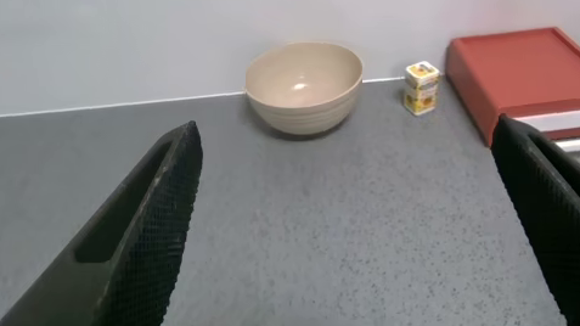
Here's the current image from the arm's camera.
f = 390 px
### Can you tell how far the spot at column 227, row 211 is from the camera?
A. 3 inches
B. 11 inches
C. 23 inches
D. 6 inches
C

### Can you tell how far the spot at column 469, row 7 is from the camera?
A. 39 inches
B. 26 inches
B

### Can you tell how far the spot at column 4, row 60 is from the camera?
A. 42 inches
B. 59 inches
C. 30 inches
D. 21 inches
C

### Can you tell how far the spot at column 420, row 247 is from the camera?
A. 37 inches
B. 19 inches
B

